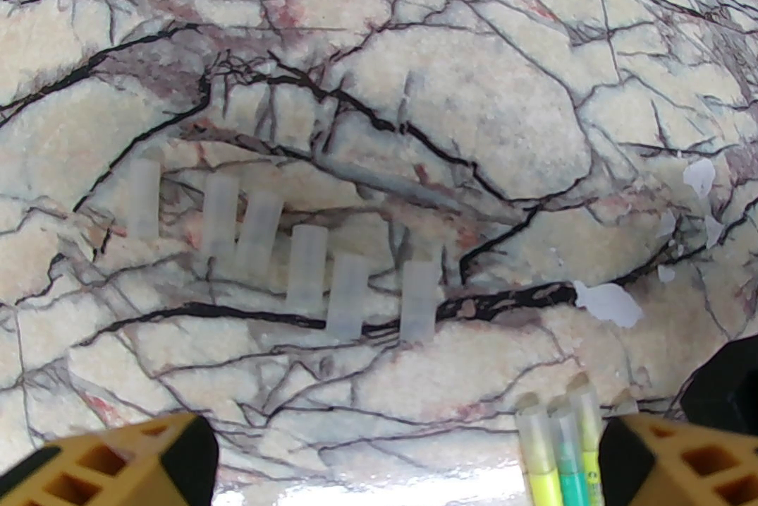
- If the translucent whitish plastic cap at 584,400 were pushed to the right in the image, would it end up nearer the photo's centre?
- no
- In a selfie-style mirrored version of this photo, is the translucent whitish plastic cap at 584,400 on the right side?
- no
